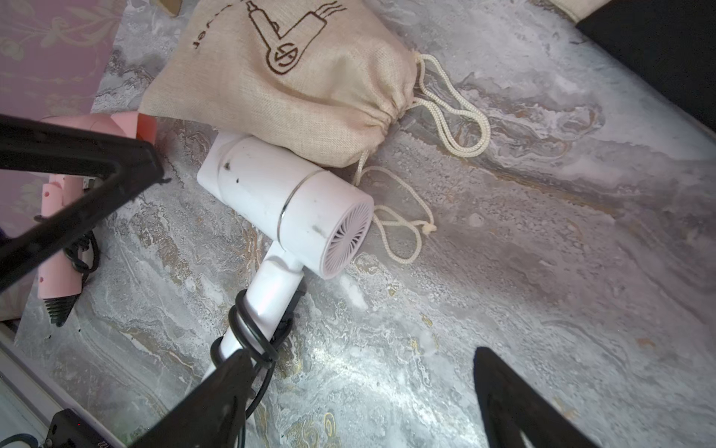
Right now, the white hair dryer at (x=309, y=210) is 94 millimetres from the gripper tips.
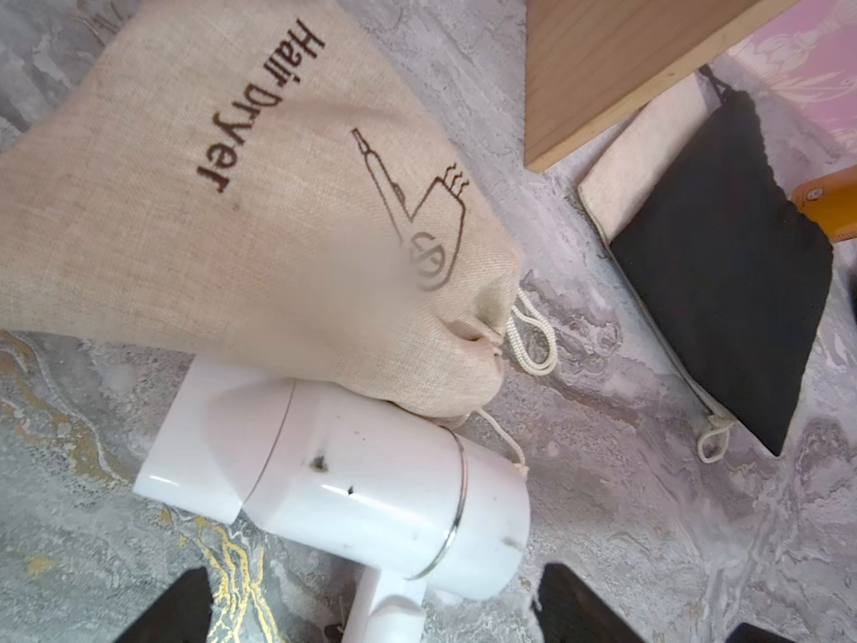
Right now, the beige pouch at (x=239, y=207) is 108 millimetres from the gripper tips.
